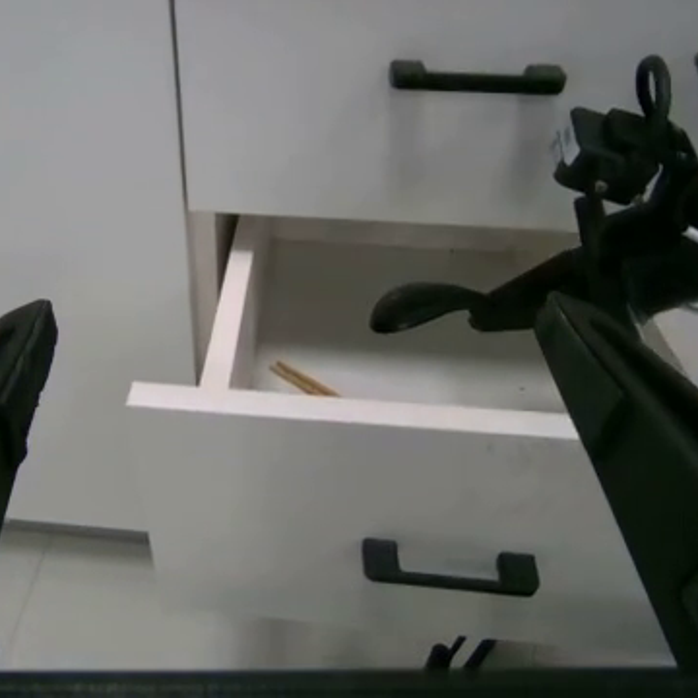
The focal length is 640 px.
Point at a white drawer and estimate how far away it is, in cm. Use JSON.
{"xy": [433, 462], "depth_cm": 33.0}
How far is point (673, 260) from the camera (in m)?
0.308
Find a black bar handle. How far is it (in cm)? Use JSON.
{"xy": [543, 78], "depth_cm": 37.2}
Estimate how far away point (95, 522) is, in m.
0.682
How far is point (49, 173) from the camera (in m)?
0.443
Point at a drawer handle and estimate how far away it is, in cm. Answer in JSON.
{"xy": [518, 582], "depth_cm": 36.9}
